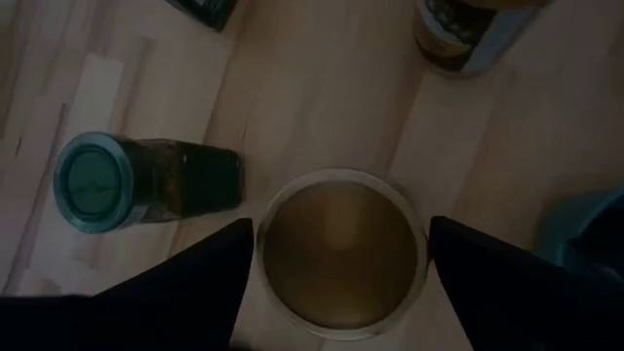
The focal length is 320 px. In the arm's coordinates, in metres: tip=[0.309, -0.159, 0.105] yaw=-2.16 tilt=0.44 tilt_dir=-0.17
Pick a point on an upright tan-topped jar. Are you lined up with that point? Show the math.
Upright tan-topped jar: at (340, 248)
Where the gripper would land: (343, 233)
Offset right in the picture ~ -0.001 m
Offset up in the picture ~ -0.004 m
Picture right, in the arm's axes = (cos(yaw), sin(yaw)) = (cos(-2.16), sin(-2.16)) = (-0.556, -0.831)
Picture up, in the arm's axes = (-sin(yaw), cos(yaw)) = (0.831, -0.556)
Move = offset right * picture right + offset up * picture up = -0.001 * (-0.556, -0.831) + (-0.004) * (0.831, -0.556) = (-0.003, 0.003) m
New position = tip + move = (0.309, -0.159) + (-0.003, 0.003) = (0.306, -0.156) m
Distance to move = sqrt((-0.003)**2 + 0.003**2) = 0.004 m
Lined up (within 0.02 m)? 0.004 < 0.02, so yes
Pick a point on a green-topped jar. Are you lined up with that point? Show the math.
Green-topped jar: at (95, 182)
Where the gripper would land: (343, 233)
Offset right in the picture ~ -0.109 m
Offset up in the picture ~ 0.020 m
Picture right, in the arm's axes = (cos(yaw), sin(yaw)) = (cos(-2.16), sin(-2.16)) = (-0.556, -0.831)
Picture up, in the arm's axes = (-sin(yaw), cos(yaw)) = (0.831, -0.556)
Move = offset right * picture right + offset up * picture up = -0.109 * (-0.556, -0.831) + 0.020 * (0.831, -0.556) = (0.077, 0.079) m
New position = tip + move = (0.309, -0.159) + (0.077, 0.079) = (0.386, -0.080) m
Distance to move = sqrt(0.077**2 + 0.079**2) = 0.110 m
Lined up (within 0.02 m)? 0.110 >= 0.02, so no
